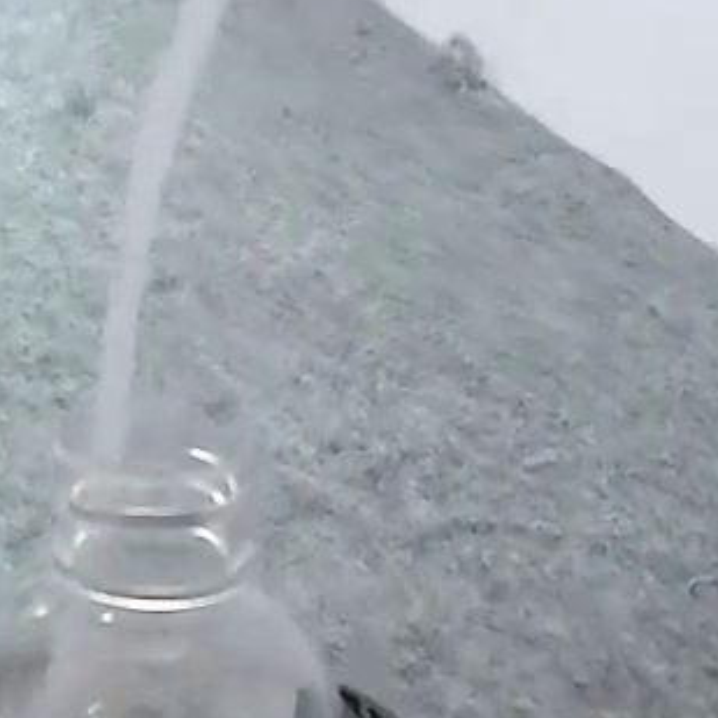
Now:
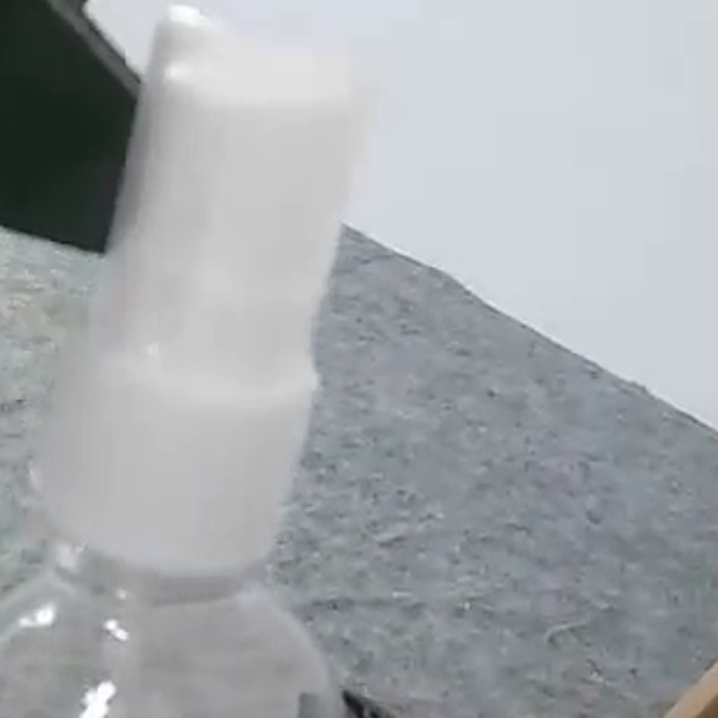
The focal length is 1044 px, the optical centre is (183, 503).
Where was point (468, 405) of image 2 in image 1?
[633, 325]
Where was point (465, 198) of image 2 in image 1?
[661, 90]
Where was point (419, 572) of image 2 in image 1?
[563, 502]
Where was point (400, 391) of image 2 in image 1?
[564, 303]
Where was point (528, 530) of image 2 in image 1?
[681, 469]
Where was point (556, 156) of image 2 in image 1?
out of view
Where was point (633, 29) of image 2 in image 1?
out of view
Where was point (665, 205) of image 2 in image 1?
out of view
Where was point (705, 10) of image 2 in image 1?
out of view
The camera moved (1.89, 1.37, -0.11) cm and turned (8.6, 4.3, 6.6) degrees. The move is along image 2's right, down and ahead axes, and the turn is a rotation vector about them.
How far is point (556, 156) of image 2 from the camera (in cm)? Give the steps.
Match in image 1: out of view, so can't triangulate
Depth ≈ 42.6 cm
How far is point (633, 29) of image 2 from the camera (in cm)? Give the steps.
Match in image 1: out of view, so can't triangulate
Depth ≈ 39.6 cm
